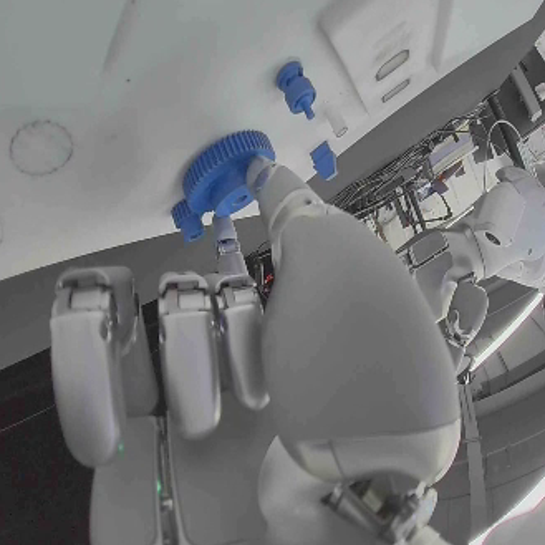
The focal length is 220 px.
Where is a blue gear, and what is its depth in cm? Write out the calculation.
Position in the image: (214, 181)
Edges: (187, 203), (271, 147)
Apparent size = sqrt((271 - 187)**2 + (203 - 147)**2) = 101 px
Physical size ~ 5.6 cm
Depth = focal length * physical size / apparent size = 220 * 5.6 / 101 = 12.2 cm
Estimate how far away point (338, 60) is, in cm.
10.2
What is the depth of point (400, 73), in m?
0.121
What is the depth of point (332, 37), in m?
0.076
